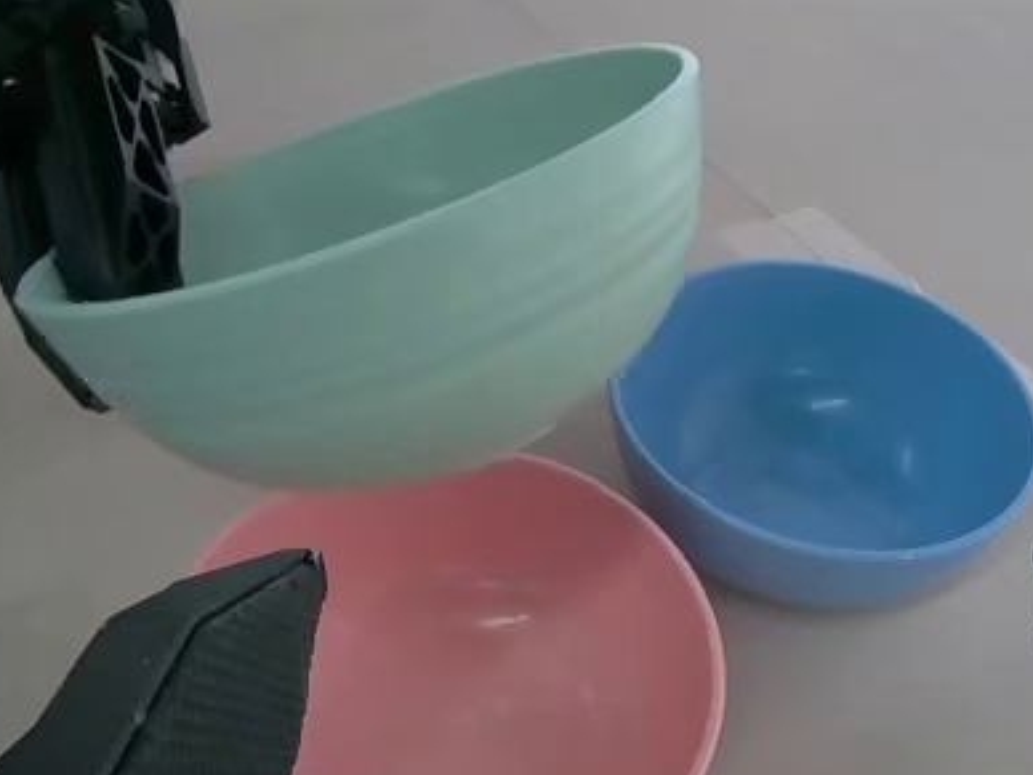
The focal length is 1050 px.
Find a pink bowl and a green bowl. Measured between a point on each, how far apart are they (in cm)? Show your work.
Pink bowl: at (512, 723), depth ~ 29.0 cm
Green bowl: at (419, 278), depth ~ 16.3 cm
Gap across the image ~ 10.1 cm
Depth gap = 29.0 - 16.3 = 12.7 cm
Total distance = sqrt(gap across the image**2 + depth gap**2) = sqrt(10.1**2 + 12.7**2) = 16.2 cm
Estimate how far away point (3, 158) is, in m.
0.215
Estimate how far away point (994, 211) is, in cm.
49.5
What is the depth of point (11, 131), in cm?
21.4
